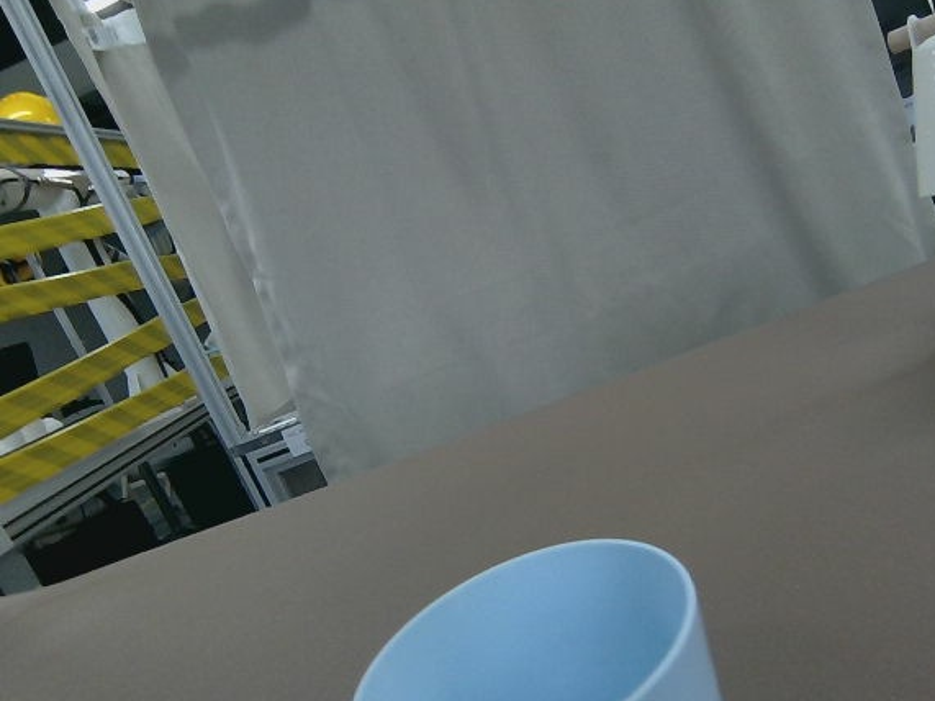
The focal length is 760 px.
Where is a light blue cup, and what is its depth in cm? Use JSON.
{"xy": [562, 665], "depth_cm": 19.8}
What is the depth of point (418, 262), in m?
1.197
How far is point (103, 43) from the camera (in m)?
1.236
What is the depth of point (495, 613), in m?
0.198
